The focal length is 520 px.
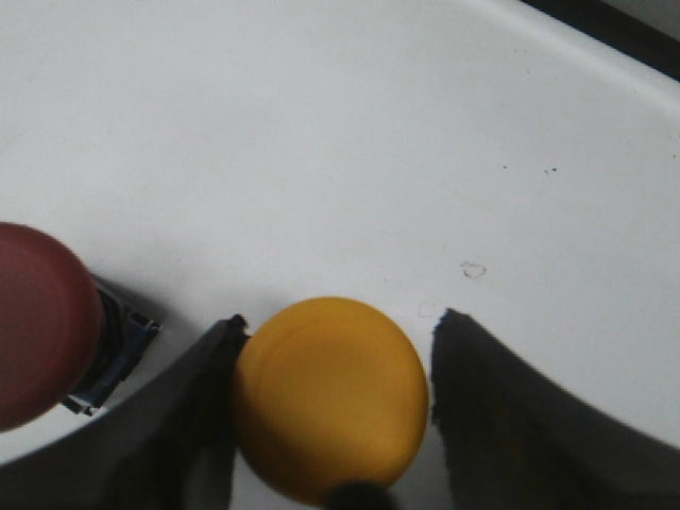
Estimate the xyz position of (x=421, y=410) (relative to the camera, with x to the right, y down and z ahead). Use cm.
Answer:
(1.6, 3.5, 10.2)

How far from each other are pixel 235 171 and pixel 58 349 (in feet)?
0.334

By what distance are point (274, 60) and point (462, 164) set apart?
0.082 metres

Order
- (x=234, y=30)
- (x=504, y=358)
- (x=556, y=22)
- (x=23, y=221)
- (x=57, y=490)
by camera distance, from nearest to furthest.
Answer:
1. (x=57, y=490)
2. (x=504, y=358)
3. (x=23, y=221)
4. (x=234, y=30)
5. (x=556, y=22)

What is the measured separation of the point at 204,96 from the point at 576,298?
15.5 cm

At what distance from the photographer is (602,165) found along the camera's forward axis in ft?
0.685

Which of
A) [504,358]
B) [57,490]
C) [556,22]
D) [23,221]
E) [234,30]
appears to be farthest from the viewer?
[556,22]

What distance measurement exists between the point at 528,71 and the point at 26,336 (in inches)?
7.80

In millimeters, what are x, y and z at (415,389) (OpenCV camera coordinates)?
(15, 31, 102)

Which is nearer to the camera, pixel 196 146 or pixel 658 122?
pixel 196 146

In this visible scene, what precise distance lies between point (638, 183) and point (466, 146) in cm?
7.1

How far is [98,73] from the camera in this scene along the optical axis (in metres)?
0.186

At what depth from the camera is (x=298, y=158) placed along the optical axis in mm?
190

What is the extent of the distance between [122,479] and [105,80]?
0.159 m

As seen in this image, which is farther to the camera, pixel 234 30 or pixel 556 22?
pixel 556 22

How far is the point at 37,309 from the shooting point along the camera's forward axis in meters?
0.094

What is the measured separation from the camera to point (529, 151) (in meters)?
0.205

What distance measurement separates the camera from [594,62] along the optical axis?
0.220 m

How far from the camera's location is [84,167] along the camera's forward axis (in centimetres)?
17.7

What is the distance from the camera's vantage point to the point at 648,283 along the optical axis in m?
0.199

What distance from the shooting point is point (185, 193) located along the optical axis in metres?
0.180

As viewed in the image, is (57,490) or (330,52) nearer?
(57,490)

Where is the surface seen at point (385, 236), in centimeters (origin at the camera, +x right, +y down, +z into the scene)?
(1.6, 0.2, 18.8)
